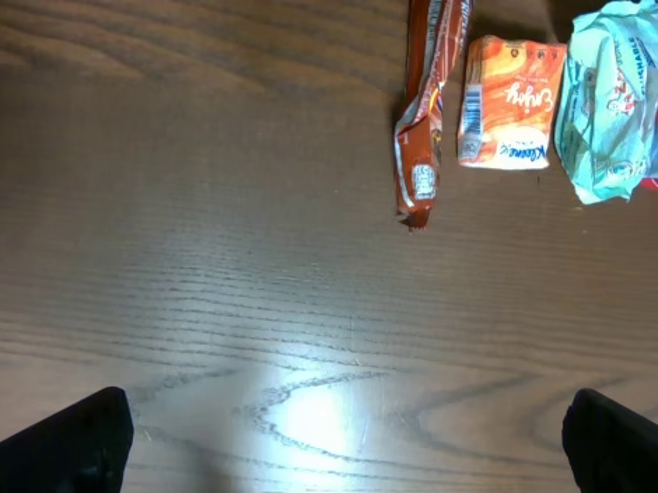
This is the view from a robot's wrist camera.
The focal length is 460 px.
> Gripper pointing at the long orange-brown snack wrapper with under 2 centimeters of offset from its axis?
No
> The long orange-brown snack wrapper: how far in front of the fingers, along the direction the hand points? Give it in cm. Digits only.
19.1
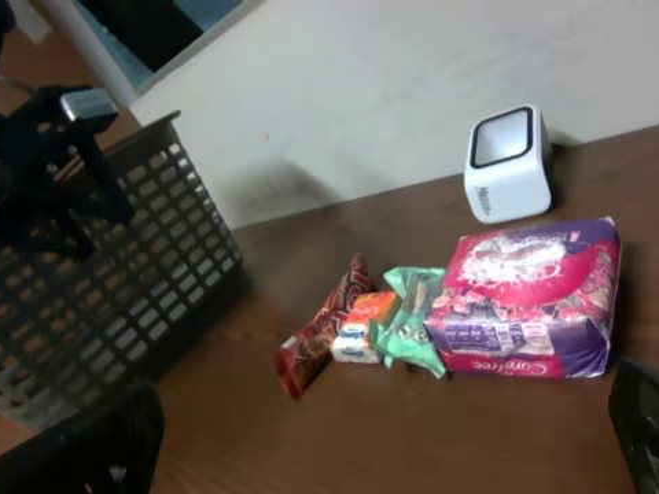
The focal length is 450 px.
> The red packet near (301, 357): how far in front of the fingers, along the direction the hand points? Give it in cm. Digits only.
26.8
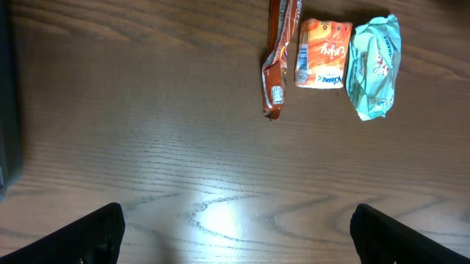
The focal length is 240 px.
> The long orange-brown snack wrapper: how far in front of the fingers, along the direction the hand points? Give it in cm. Digits only.
19.9
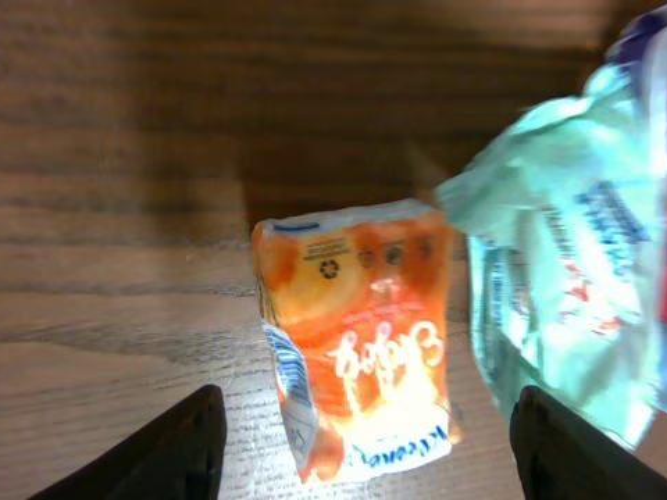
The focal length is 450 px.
> The orange packet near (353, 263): how far in front of the fingers, along the direction the hand points? Give it in cm. Digits only.
2.7
